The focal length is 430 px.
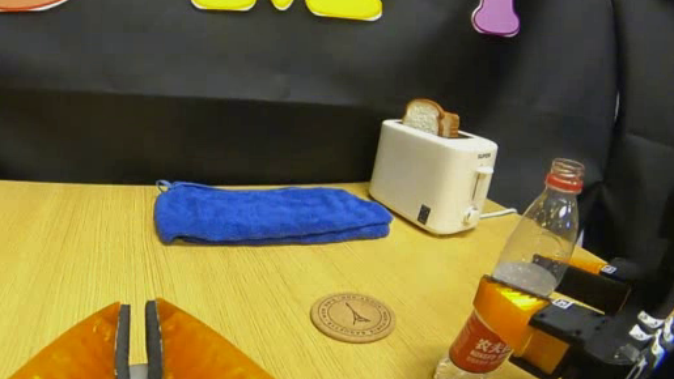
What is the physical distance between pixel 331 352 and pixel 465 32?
27.57 inches

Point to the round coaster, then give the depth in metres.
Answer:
(354, 315), 0.418 metres

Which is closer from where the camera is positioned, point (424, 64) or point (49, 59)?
point (49, 59)

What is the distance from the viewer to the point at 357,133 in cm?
77.5

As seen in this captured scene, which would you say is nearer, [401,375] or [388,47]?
[401,375]

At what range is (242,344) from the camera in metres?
0.35

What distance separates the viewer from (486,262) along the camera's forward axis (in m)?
0.59

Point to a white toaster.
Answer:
(431, 174)

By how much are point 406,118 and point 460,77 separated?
7.54 inches

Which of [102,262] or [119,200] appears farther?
[119,200]

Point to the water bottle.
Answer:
[512, 284]

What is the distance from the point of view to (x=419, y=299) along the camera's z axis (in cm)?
47.1

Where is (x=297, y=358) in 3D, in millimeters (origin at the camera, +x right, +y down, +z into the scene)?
(-19, 167, 345)

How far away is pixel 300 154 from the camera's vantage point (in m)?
0.75

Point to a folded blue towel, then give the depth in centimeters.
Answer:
(268, 214), 57.6 centimeters

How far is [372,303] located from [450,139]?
31.1cm

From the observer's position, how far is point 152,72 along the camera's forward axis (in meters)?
0.58

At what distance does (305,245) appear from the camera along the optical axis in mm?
571

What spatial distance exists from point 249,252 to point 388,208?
1.021 feet

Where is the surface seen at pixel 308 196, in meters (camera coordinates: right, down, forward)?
(-0.045, 0.012, 0.658)

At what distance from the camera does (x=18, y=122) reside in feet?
1.72
